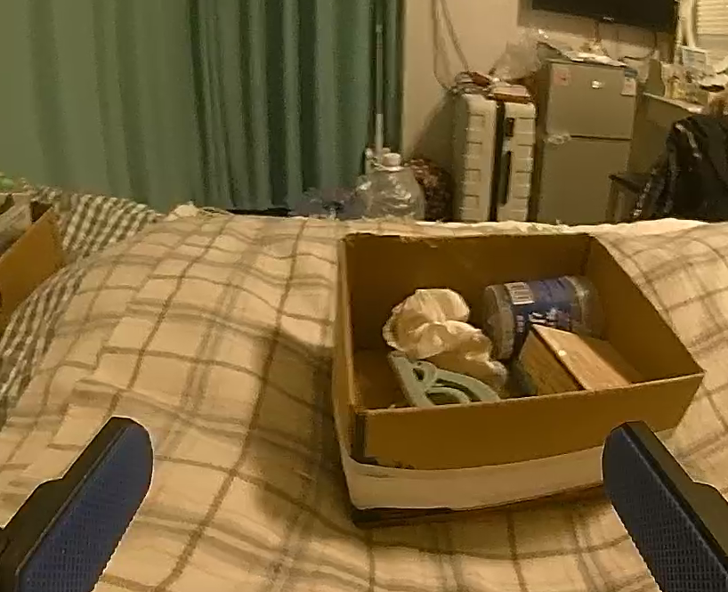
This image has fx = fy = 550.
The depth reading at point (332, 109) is 8 feet.
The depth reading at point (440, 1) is 7 feet.
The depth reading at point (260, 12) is 7 feet.
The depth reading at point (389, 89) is 8 feet.
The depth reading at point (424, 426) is 1 foot.
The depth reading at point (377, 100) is 8 feet.
